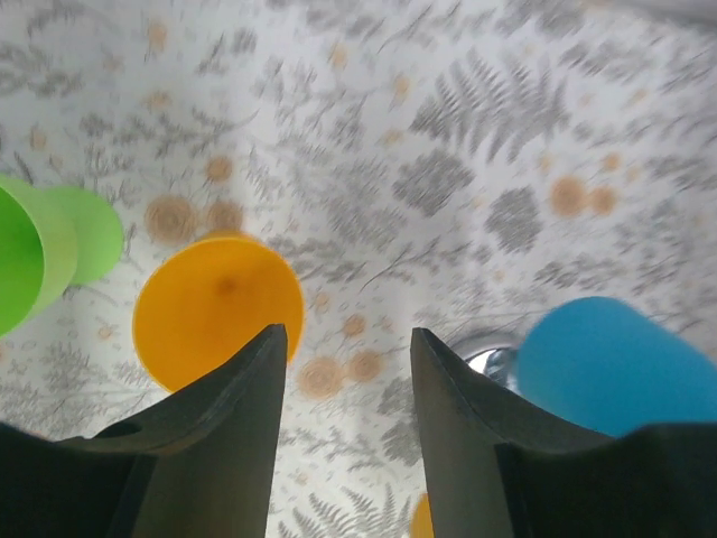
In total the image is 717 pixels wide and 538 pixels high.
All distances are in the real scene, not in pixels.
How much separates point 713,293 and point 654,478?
612 millimetres

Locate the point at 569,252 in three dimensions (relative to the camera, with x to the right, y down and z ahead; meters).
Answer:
(0.208, -0.016, 0.473)

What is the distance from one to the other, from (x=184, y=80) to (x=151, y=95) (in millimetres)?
27

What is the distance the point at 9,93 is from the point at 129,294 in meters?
0.166

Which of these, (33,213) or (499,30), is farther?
(499,30)

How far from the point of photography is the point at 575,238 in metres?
0.473

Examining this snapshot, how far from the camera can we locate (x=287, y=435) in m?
0.426

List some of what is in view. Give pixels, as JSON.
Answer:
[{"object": "blue glass", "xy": [632, 364]}, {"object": "orange glass", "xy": [215, 308]}]

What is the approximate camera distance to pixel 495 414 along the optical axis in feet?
0.267

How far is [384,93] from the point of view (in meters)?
0.409

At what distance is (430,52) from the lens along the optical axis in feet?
1.359

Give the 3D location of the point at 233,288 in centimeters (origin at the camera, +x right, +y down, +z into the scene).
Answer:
(-7.0, 1.1, 26.8)

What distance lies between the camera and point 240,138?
0.385 m

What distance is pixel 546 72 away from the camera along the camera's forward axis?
1.453 ft

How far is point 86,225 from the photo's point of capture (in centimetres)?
36.2

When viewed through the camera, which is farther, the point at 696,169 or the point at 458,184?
the point at 696,169

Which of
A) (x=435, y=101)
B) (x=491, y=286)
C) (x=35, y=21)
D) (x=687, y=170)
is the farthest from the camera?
(x=687, y=170)

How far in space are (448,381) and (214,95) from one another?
1.137 feet
